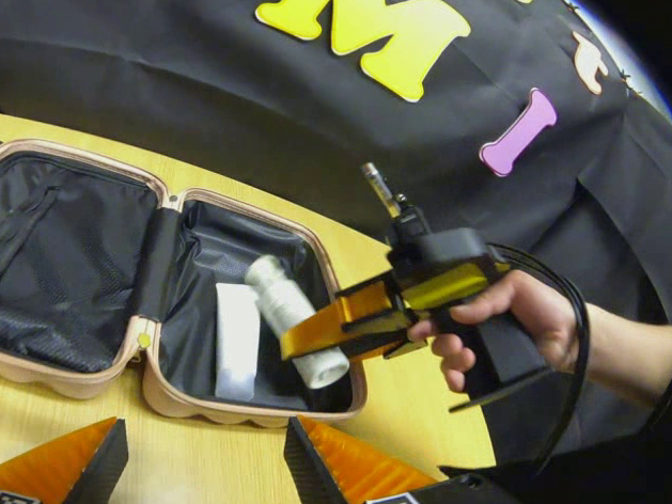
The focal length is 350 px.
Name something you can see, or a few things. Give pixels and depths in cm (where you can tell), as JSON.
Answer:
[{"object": "open suitcase", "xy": [112, 279], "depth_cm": 25.2}, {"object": "white tube", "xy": [237, 341]}]

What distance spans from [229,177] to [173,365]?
44.6 centimetres

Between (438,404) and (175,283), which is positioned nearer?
(175,283)

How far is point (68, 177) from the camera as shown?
11.53 inches

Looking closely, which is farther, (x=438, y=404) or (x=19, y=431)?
(x=438, y=404)

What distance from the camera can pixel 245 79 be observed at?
0.48 meters

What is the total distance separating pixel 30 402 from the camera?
0.516 ft

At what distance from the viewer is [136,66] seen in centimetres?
39.8

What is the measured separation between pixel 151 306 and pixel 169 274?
0.05m

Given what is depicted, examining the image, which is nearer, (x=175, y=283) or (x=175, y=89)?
(x=175, y=283)

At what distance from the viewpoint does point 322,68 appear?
0.51 metres

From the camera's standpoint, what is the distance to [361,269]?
69.3cm

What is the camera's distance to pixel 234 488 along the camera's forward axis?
0.23m

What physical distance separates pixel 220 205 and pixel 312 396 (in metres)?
0.30

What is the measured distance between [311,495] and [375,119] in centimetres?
65.1

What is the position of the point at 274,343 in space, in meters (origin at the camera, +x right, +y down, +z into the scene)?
(-0.068, 0.119, 0.373)

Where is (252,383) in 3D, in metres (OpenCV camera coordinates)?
(-0.078, 0.153, 0.314)

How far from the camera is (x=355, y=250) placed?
0.74 meters
